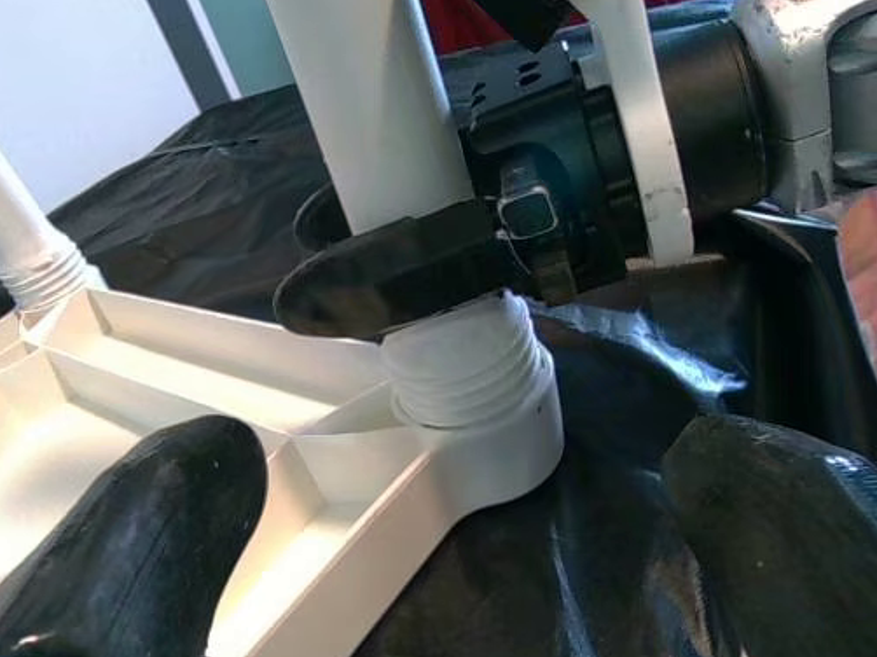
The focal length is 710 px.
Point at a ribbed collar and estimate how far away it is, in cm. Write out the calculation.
Position in the image: (472, 385)
Edge pixels: (391, 397), (538, 342)
Size in the image = sqrt((538 - 391)^2 + (397 - 342)^2) = 157 px
Real size ≈ 4.9 cm
Distance from the camera = focal length * real size / size in the image = 710 * 4.9 / 157 = 22.2 cm
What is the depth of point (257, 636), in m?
0.176
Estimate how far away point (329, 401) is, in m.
0.285
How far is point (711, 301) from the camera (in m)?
0.284
